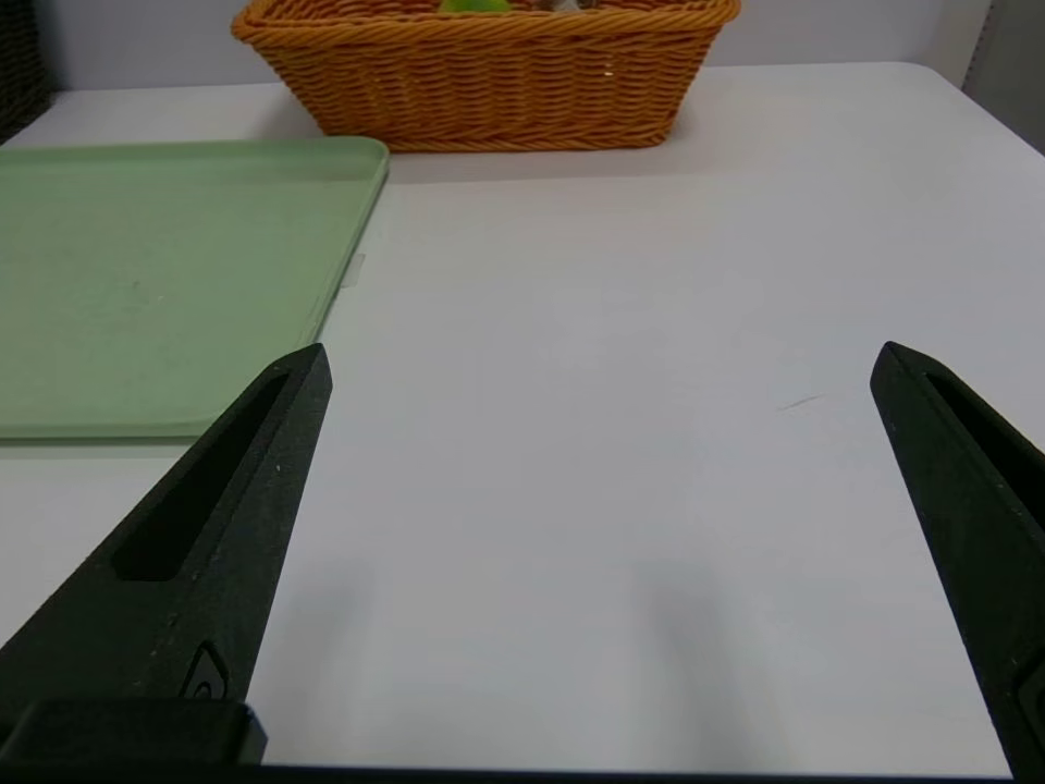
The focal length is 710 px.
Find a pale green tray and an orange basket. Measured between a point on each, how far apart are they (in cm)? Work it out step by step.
Pale green tray: at (80, 286), depth ≈ 35.4 cm
Orange basket: at (519, 80), depth ≈ 41.3 cm
Offset in the image plane ≈ 25.6 cm
Depth offset = 41.3 - 35.4 = 5.9 cm
Distance = sqrt(offset in the image plane^2 + depth offset^2) = sqrt(25.6^2 + 5.9^2) = 26.3 cm
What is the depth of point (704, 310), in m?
0.32
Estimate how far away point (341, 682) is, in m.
0.20
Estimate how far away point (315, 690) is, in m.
0.19
